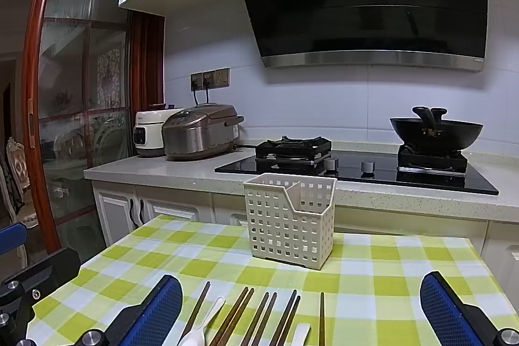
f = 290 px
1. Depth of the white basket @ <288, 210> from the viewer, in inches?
Maybe 19 inches.
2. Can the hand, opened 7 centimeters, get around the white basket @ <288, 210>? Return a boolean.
False
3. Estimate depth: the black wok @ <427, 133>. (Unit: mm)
Somewhere near 711 millimeters.
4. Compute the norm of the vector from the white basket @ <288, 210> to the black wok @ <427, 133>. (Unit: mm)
They're about 475 millimeters apart.
